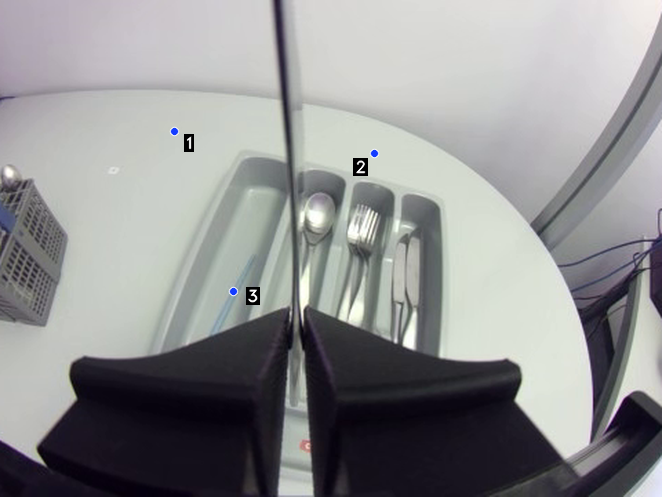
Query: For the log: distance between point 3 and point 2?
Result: The Euclidean distance from point 3 to point 2 measures 33.8cm.
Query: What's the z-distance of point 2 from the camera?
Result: The z-distance from the camera to point 2 is 52.7cm.
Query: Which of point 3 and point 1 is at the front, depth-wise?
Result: Of point 3 and point 1, the camera is closer to point 3.
